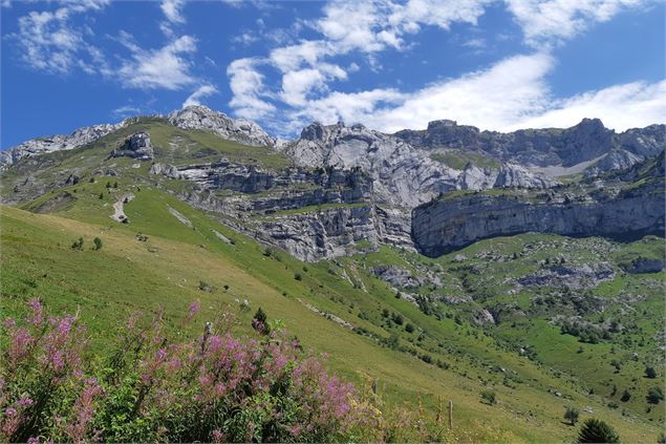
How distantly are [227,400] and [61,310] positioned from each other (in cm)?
2289

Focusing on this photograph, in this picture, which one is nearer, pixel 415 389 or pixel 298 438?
pixel 298 438

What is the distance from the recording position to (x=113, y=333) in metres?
24.2

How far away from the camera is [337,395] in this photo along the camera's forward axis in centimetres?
934

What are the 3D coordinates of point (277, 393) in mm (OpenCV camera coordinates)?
(-1152, 3543, 9398)

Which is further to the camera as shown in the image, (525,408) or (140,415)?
(525,408)

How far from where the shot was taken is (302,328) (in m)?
60.0

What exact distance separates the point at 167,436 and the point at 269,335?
283 centimetres

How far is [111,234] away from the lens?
7869 cm

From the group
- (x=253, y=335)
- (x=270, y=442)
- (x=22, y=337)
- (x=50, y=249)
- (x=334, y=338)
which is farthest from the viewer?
(x=334, y=338)

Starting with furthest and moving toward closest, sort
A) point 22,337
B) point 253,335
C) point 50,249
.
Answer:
1. point 50,249
2. point 253,335
3. point 22,337

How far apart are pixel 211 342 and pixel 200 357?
0.34 metres

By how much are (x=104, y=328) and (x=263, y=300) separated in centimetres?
4526

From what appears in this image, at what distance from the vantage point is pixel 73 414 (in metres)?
6.95

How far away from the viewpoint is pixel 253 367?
364 inches

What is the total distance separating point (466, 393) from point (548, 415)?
15117mm

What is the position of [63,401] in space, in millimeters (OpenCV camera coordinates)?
(-4346, 2892, 7312)

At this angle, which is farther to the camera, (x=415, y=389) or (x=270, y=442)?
(x=415, y=389)

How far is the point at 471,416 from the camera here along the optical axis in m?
41.2

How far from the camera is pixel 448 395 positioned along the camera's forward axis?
178 ft

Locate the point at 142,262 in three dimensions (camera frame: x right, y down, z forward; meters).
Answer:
(-25.50, 5.47, 60.59)

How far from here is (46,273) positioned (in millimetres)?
34719

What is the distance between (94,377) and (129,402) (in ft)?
2.61
